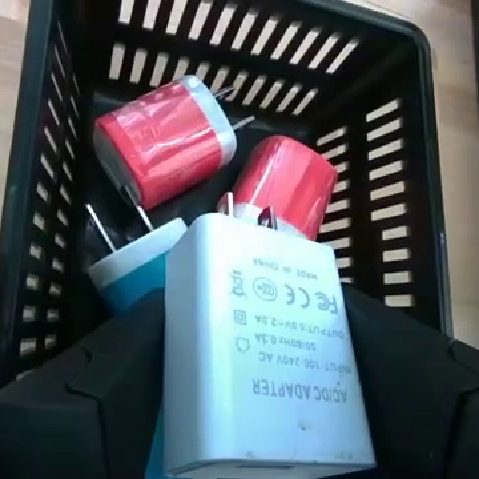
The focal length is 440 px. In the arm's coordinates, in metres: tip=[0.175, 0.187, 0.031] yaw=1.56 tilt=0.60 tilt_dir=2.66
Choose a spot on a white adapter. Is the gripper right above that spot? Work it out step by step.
White adapter: at (260, 347)
Where the gripper would land: (260, 310)
Gap right in the picture ≈ -0.011 m
Gap up in the picture ≈ -0.007 m
Picture right, in the arm's axes = (cos(yaw), sin(yaw)) = (cos(1.56), sin(1.56)) = (0.011, 1.000)
Picture up, in the arm's axes = (-sin(yaw), cos(yaw)) = (-1.000, 0.011)
Move = gap right × picture right + gap up × picture up = -0.011 × (0.011, 1.000) + (-0.007) × (-1.000, 0.011) = (0.007, -0.011) m
Goal = tip + move = (0.175, 0.187) + (0.007, -0.011) = (0.182, 0.176) m
Length of the move = √(0.007² + (-0.011)²) = 0.013 m
Lined up (within 0.02 m)? 0.013 < 0.02, so yes
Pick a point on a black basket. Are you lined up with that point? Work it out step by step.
Black basket: at (55, 173)
Where the gripper would land: (260, 310)
Gap right in the picture ≈ -0.051 m
Gap up in the picture ≈ 0.034 m
Picture right, in the arm's axes = (cos(yaw), sin(yaw)) = (cos(1.56), sin(1.56)) = (0.011, 1.000)
Picture up, in the arm's axes = (-sin(yaw), cos(yaw)) = (-1.000, 0.011)
Move = gap right × picture right + gap up × picture up = -0.051 × (0.011, 1.000) + 0.034 × (-1.000, 0.011) = (-0.035, -0.051) m
Goal = tip + move = (0.175, 0.187) + (-0.035, -0.051) = (0.140, 0.136) m
Length of the move = √((-0.035)² + (-0.051)²) = 0.062 m
Lined up (within 0.02 m)? 0.062 ≥ 0.02, so no
